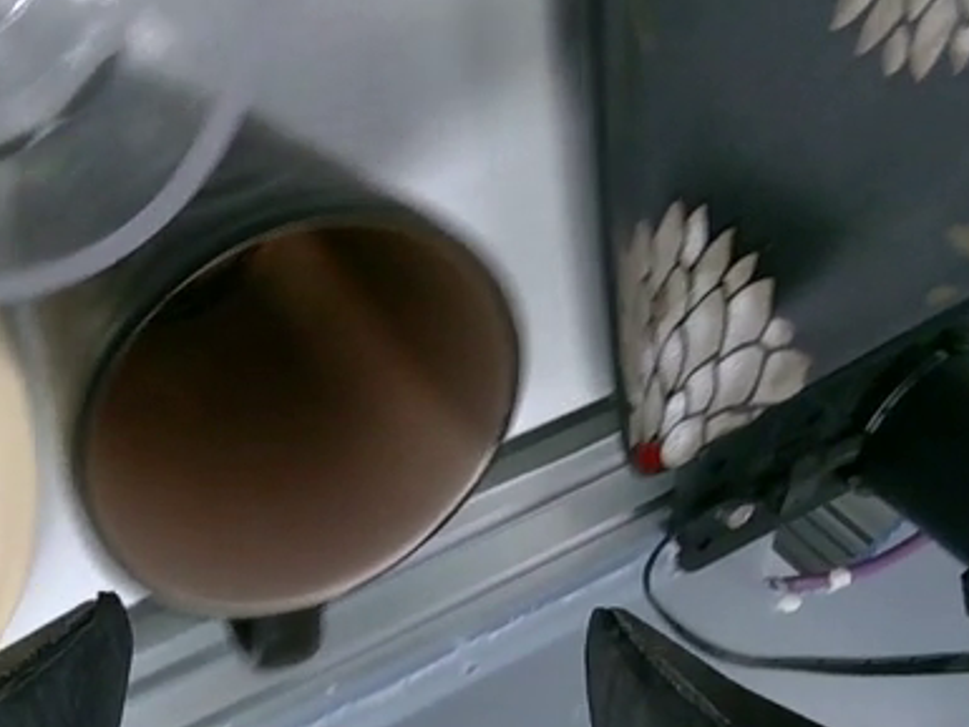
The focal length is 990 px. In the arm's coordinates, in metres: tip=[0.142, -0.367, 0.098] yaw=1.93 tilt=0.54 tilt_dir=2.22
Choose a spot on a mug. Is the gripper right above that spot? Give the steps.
Mug: pixel (288, 383)
Where the gripper would land: (313, 567)
Offset right in the image ≈ 0.012 m (measured in the arm's xy plane; from this camera angle, the point appears left of the landing spot)
Offset up in the image ≈ 0.012 m
Image right, in the arm's axes = (cos(yaw), sin(yaw)) = (cos(1.93), sin(1.93)) = (-0.352, 0.936)
Image up, in the arm's axes = (-sin(yaw), cos(yaw)) = (-0.936, -0.352)
Move = offset right · image right + offset up · image up = 0.012 · (-0.352, 0.936) + 0.012 · (-0.936, -0.352) = (-0.015, 0.007) m
New position = tip + move = (0.142, -0.367) + (-0.015, 0.007) = (0.127, -0.360) m
Length of the move = √((-0.015)² + 0.007²) = 0.017 m
Lined up (within 0.02 m)? 0.017 < 0.02, so yes
